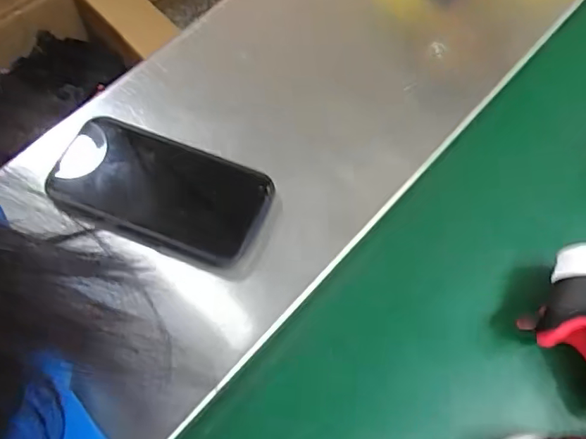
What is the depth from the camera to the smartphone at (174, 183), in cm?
40.5
